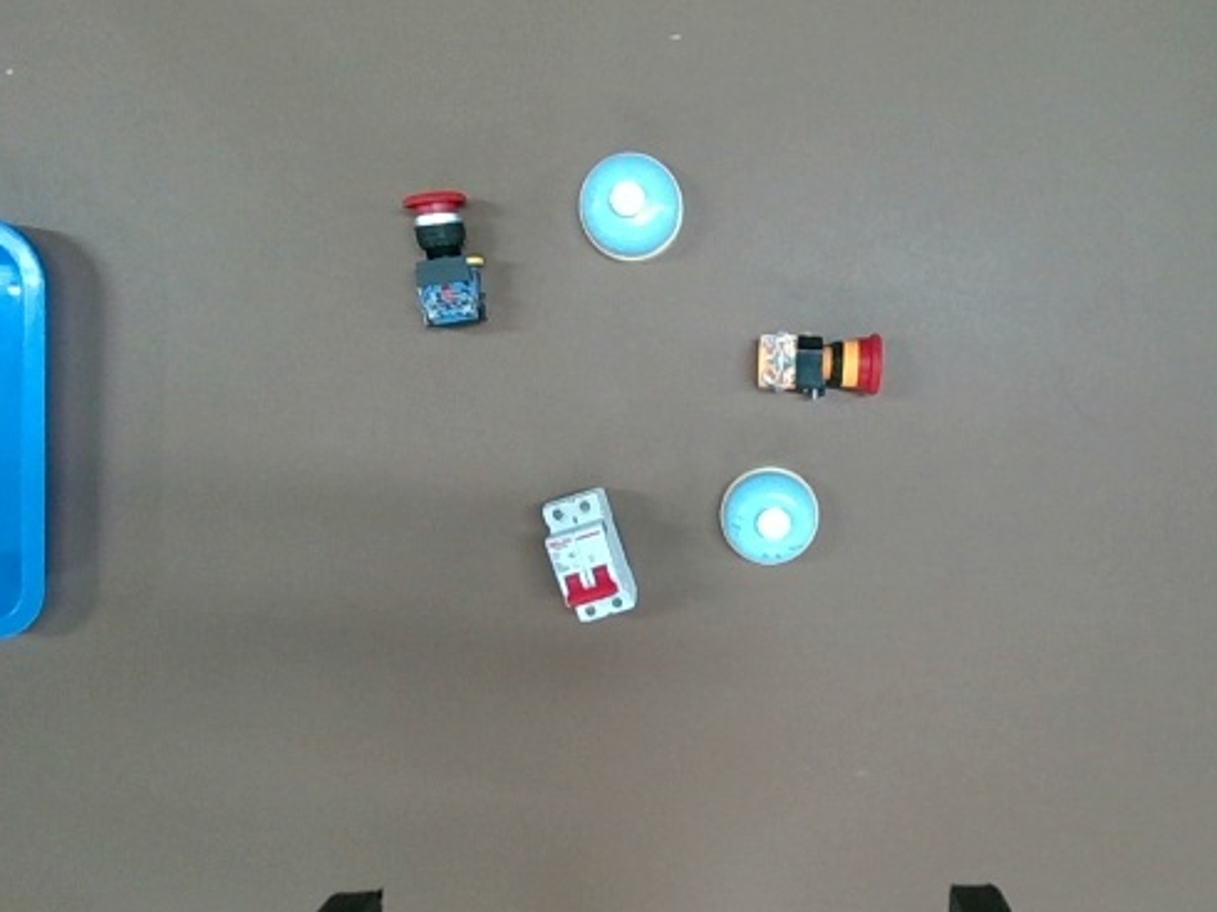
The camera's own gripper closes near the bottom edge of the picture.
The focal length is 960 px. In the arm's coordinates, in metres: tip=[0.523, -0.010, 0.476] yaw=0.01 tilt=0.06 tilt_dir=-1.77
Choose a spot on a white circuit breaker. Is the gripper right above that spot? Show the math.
White circuit breaker: pixel (593, 576)
Going straight down, the gripper lands at: (714, 519)
Error right in the picture ≈ -0.072 m
Error up in the picture ≈ -0.024 m
Picture right, in the arm's axes = (cos(yaw), sin(yaw)) = (cos(0.01), sin(0.01)) = (1.000, 0.010)
Picture up, in the arm's axes = (-sin(yaw), cos(yaw)) = (-0.010, 1.000)
Move = error right × picture right + error up × picture up = -0.072 × (1.000, 0.010) + (-0.024) × (-0.010, 1.000) = (-0.072, -0.025) m
New position = tip + move = (0.523, -0.010) + (-0.072, -0.025) = (0.451, -0.035) m
Length of the move = √((-0.072)² + (-0.025)²) = 0.076 m
Lined up (within 0.02 m)? 0.076 ≥ 0.02, so no
